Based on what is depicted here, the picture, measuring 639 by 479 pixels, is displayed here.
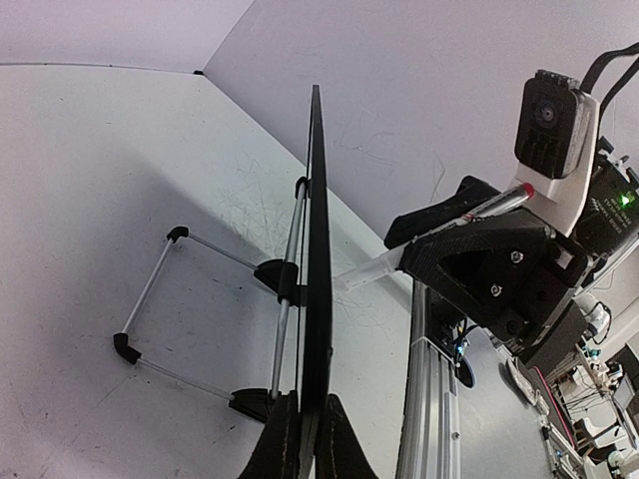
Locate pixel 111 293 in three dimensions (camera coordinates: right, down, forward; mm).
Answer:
(-165, 50, 245)

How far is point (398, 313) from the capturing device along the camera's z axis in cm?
57.8

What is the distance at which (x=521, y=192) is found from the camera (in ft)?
0.532

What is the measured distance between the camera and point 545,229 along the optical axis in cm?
14.7

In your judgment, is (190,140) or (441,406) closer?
(441,406)

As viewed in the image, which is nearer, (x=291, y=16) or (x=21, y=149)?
(x=21, y=149)

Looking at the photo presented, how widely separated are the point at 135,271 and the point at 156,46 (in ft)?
1.804

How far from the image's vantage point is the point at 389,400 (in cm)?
38.7

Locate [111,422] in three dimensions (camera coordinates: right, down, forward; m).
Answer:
(-0.132, 0.126, 0.175)

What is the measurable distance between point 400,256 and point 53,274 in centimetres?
25.3

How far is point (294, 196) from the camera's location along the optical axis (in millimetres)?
623

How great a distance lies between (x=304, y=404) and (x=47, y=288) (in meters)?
0.235

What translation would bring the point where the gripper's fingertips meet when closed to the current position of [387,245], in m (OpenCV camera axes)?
(0.035, -0.046, 0.061)

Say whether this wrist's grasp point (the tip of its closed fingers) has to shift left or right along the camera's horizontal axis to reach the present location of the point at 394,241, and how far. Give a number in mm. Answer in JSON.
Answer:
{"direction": "right", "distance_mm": 38}

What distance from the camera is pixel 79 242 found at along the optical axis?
25.2 cm

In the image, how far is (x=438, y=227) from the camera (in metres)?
0.160

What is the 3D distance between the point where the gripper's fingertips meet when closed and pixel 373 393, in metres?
0.328

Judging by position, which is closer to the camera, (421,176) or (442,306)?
(442,306)

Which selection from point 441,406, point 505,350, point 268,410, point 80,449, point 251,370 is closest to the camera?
point 80,449

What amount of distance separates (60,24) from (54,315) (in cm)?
45.7

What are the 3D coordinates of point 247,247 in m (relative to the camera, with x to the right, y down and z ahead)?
(-0.080, 0.018, 0.419)

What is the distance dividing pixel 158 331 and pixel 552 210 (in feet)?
0.972

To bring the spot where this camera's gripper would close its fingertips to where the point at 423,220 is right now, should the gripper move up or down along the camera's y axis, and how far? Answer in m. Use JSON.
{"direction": "up", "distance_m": 0.058}

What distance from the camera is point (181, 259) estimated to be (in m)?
0.328

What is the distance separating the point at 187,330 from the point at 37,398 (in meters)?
0.143

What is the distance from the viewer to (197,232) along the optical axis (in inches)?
14.75

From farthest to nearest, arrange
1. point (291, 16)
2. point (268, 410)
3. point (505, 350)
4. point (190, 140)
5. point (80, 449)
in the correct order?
point (505, 350) → point (291, 16) → point (190, 140) → point (268, 410) → point (80, 449)
